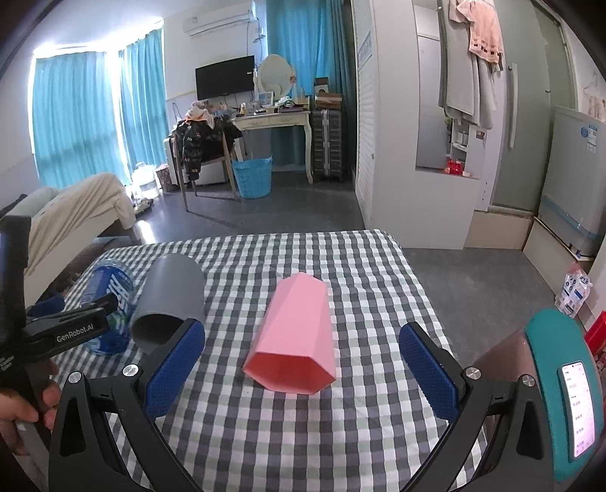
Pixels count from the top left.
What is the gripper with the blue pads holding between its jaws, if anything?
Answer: Nothing
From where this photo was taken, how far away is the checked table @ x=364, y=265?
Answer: Approximately 0.31 metres
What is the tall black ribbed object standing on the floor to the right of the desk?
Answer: A suitcase
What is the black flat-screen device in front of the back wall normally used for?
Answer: Displaying pictures or video
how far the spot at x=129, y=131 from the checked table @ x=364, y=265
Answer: Approximately 3.92 metres
